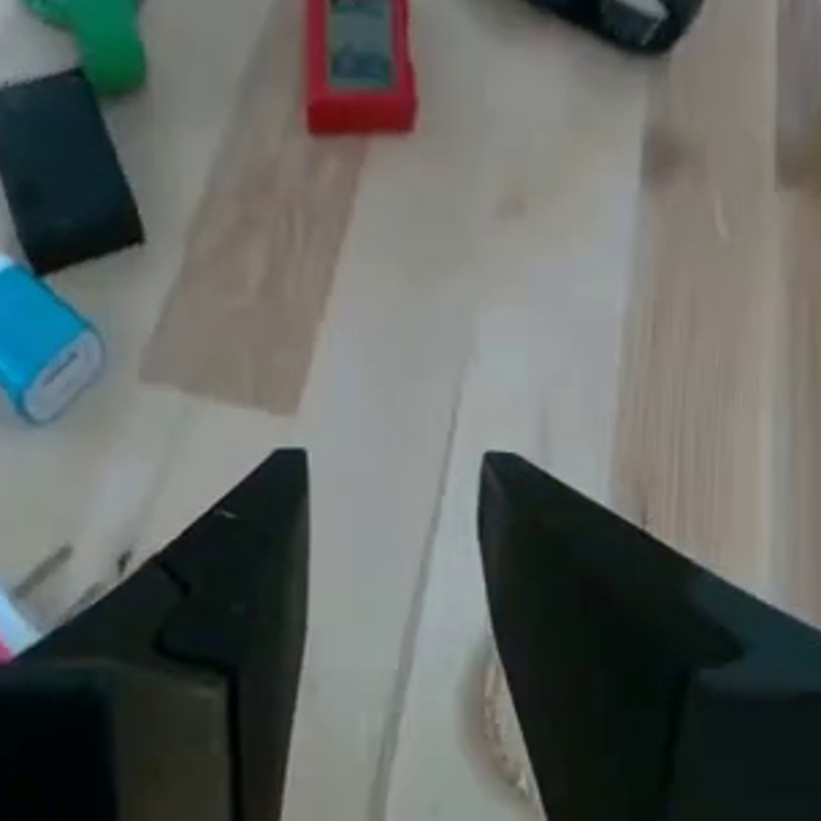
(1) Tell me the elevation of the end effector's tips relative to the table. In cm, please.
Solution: 12.6
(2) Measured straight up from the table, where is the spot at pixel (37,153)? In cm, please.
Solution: 1.7
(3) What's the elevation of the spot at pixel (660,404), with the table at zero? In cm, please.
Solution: 0.0
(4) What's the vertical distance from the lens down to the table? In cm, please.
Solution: 23.2
